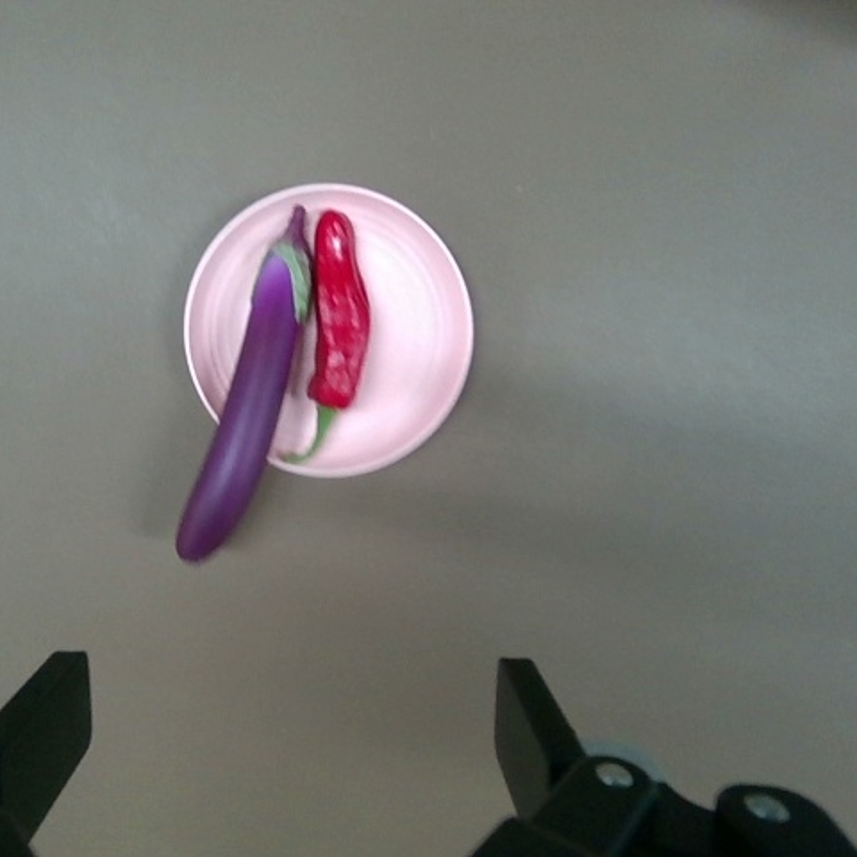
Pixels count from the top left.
The side of the gripper that the purple eggplant at x=227, y=481 is on is the left.
To bring the tool in line with the pink plate at x=416, y=365, nudge it right.
Straight-line range from the fingertips to the red chili pepper at x=341, y=295: thirty-four centimetres.
The picture puts the pink plate at x=416, y=365 at a depth of fifty centimetres.
The gripper's vertical error to the pink plate at x=416, y=365, expressed in its own frame, is eight centimetres up.
The gripper's remaining advance to be level with the purple eggplant at x=227, y=481 is twenty-nine centimetres.
